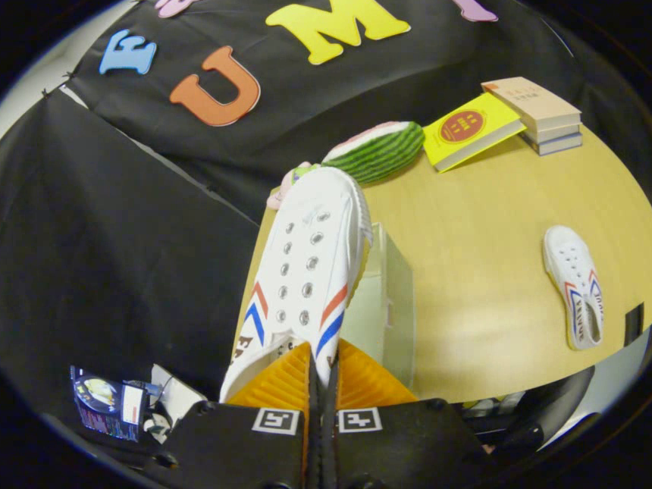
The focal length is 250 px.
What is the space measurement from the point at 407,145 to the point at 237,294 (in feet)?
3.26

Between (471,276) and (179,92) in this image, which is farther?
(179,92)

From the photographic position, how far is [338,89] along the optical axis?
2.161 ft

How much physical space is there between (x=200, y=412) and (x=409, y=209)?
1.889 ft

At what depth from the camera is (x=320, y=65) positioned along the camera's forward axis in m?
0.59

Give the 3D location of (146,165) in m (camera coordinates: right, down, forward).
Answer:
(-0.779, -0.400, 0.826)

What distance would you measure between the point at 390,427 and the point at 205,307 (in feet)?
3.70

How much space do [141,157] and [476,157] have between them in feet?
4.05

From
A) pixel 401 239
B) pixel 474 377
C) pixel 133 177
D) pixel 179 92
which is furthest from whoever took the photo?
pixel 133 177

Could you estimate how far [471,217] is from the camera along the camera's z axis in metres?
0.45

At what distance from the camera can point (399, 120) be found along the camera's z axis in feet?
2.39

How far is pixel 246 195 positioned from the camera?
1117mm

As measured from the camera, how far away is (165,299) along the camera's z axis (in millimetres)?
888

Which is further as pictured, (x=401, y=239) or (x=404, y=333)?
(x=401, y=239)

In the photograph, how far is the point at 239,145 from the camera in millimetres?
880

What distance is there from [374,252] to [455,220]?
20.1cm

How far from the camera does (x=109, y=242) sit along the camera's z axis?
730mm

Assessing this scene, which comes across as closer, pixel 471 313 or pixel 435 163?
pixel 471 313

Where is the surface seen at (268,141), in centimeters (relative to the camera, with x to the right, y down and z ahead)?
(-22.0, -45.2, 85.7)

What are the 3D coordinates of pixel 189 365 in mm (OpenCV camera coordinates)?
(-638, 649, 907)

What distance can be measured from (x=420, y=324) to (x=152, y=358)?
3.660ft

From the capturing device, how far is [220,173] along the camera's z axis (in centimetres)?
100.6

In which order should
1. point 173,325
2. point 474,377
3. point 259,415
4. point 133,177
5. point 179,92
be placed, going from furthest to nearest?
point 173,325 → point 133,177 → point 179,92 → point 474,377 → point 259,415
